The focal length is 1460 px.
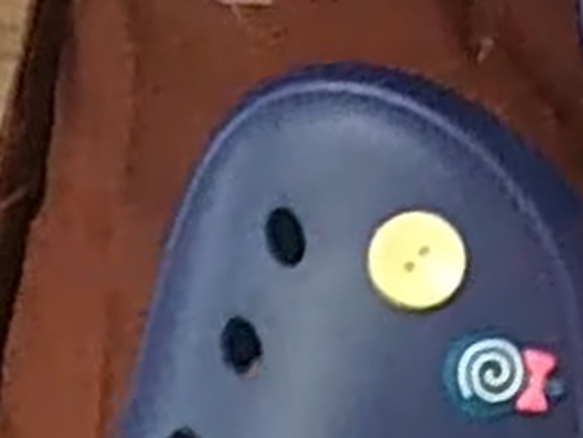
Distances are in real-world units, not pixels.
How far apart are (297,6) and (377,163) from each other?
0.389 feet

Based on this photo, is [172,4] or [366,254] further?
[172,4]

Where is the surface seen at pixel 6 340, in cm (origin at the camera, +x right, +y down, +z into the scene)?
(-7.6, 3.2, 39.7)

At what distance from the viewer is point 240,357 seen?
314 millimetres

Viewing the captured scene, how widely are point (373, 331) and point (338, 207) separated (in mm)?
28

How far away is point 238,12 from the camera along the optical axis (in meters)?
0.424

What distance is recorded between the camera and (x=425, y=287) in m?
0.310

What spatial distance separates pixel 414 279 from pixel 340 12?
0.133 metres

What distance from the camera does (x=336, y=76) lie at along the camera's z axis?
1.088 ft

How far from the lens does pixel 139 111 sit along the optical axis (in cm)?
41.8

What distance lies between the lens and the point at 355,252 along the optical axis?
1.026ft

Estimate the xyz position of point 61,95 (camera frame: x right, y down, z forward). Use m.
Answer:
(-0.066, -0.035, 0.421)

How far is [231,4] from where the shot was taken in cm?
42.6

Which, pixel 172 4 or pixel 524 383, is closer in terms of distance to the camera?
pixel 524 383

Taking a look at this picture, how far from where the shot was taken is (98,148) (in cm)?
41.6

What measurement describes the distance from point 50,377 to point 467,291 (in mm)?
135

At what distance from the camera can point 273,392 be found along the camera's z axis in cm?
31.1

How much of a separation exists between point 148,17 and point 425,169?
13.9 cm

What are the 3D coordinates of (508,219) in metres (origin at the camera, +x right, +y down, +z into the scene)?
(0.047, 0.000, 0.315)

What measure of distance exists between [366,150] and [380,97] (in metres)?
0.015

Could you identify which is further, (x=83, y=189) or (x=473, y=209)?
(x=83, y=189)
